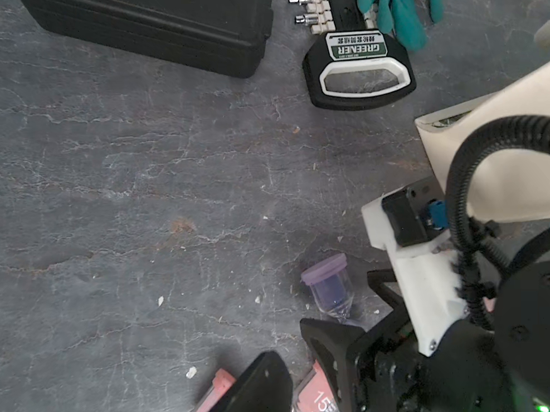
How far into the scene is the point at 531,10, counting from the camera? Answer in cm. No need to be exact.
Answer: Its depth is about 47 cm.
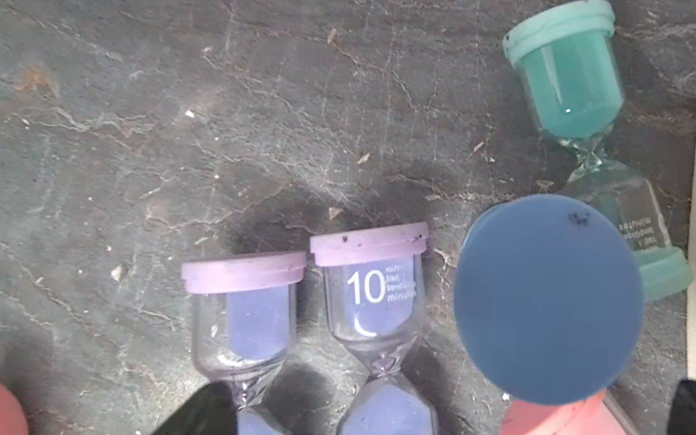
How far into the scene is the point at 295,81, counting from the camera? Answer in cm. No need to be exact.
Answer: Its depth is about 24 cm.
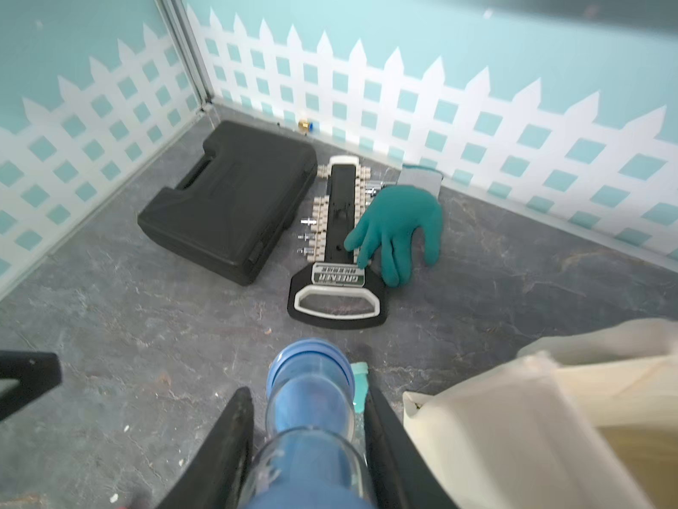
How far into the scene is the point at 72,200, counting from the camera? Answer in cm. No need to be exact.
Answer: Its depth is about 50 cm.
